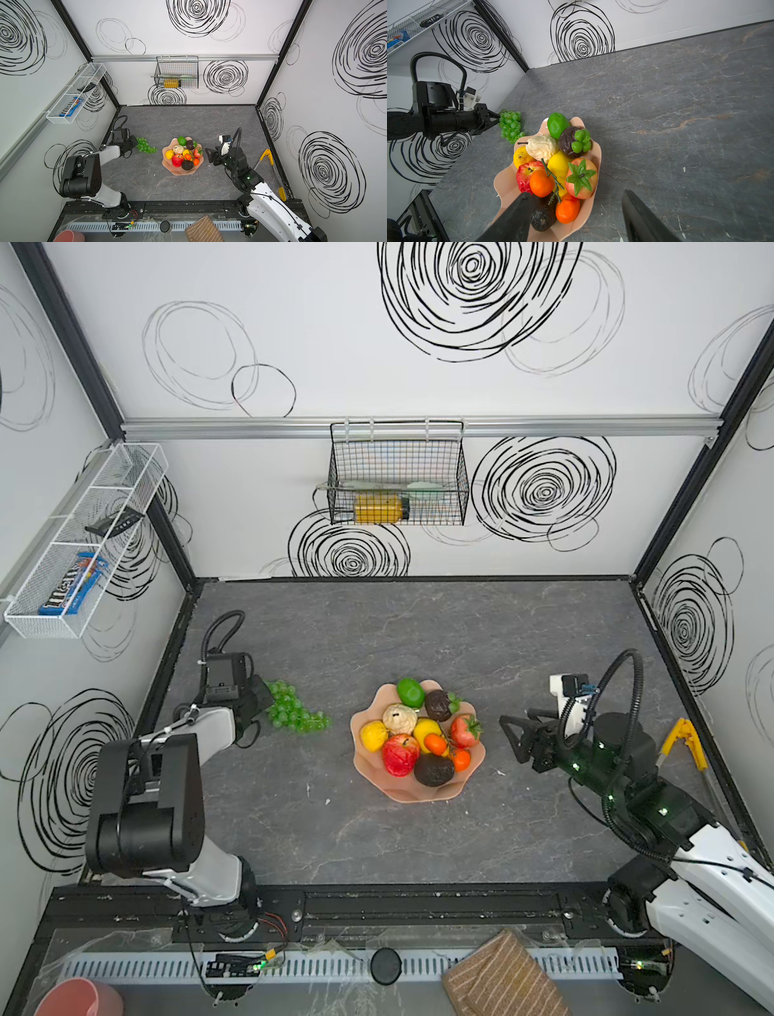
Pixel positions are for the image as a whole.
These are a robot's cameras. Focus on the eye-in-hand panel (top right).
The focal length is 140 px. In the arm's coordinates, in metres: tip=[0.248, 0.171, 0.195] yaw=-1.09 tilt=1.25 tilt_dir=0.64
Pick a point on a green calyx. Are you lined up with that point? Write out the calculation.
Green calyx: at (581, 181)
Going straight down, the gripper lands at: (623, 229)
Offset right in the image ≈ -0.032 m
Offset up in the image ≈ 0.046 m
Image right, in the arm's axes = (cos(yaw), sin(yaw)) = (cos(-1.09), sin(-1.09)) = (0.462, -0.887)
Image up, in the arm's axes = (-sin(yaw), cos(yaw)) = (0.887, 0.462)
Move = offset right × image right + offset up × image up = -0.032 × (0.462, -0.887) + 0.046 × (0.887, 0.462) = (0.026, 0.050) m
Goal = tip + move = (0.248, 0.171) + (0.026, 0.050) = (0.274, 0.221) m
Distance to move = √(0.026² + 0.050²) = 0.056 m
Lined up (within 0.02 m)? 0.056 ≥ 0.02, so no
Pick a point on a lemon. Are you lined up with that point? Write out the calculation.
Lemon: at (559, 165)
Going straight down, the gripper lands at: (623, 229)
Offset right in the image ≈ -0.087 m
Offset up in the image ≈ 0.091 m
Image right, in the arm's axes = (cos(yaw), sin(yaw)) = (cos(-1.09), sin(-1.09)) = (0.462, -0.887)
Image up, in the arm's axes = (-sin(yaw), cos(yaw)) = (0.887, 0.462)
Move = offset right × image right + offset up × image up = -0.087 × (0.462, -0.887) + 0.091 × (0.887, 0.462) = (0.041, 0.119) m
Goal = tip + move = (0.248, 0.171) + (0.041, 0.119) = (0.289, 0.290) m
Distance to move = √(0.041² + 0.119²) = 0.126 m
Lined up (within 0.02 m)? 0.126 ≥ 0.02, so no
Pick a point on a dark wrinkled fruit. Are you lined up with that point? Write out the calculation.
Dark wrinkled fruit: at (543, 217)
Going straight down, the gripper lands at: (623, 229)
Offset right in the image ≈ -0.104 m
Offset up in the image ≈ 0.011 m
Image right, in the arm's axes = (cos(yaw), sin(yaw)) = (cos(-1.09), sin(-1.09)) = (0.462, -0.887)
Image up, in the arm's axes = (-sin(yaw), cos(yaw)) = (0.887, 0.462)
Move = offset right × image right + offset up × image up = -0.104 × (0.462, -0.887) + 0.011 × (0.887, 0.462) = (-0.038, 0.097) m
Goal = tip + move = (0.248, 0.171) + (-0.038, 0.097) = (0.210, 0.268) m
Distance to move = √((-0.038)² + 0.097²) = 0.104 m
Lined up (within 0.02 m)? 0.104 ≥ 0.02, so no
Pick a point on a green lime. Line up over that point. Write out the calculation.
Green lime: at (556, 125)
Going straight down, the gripper lands at: (623, 229)
Offset right in the image ≈ -0.087 m
Offset up in the image ≈ 0.167 m
Image right, in the arm's axes = (cos(yaw), sin(yaw)) = (cos(-1.09), sin(-1.09)) = (0.462, -0.887)
Image up, in the arm's axes = (-sin(yaw), cos(yaw)) = (0.887, 0.462)
Move = offset right × image right + offset up × image up = -0.087 × (0.462, -0.887) + 0.167 × (0.887, 0.462) = (0.108, 0.154) m
Goal = tip + move = (0.248, 0.171) + (0.108, 0.154) = (0.356, 0.325) m
Distance to move = √(0.108² + 0.154²) = 0.188 m
Lined up before moving (within 0.02 m)? 0.188 ≥ 0.02, so no
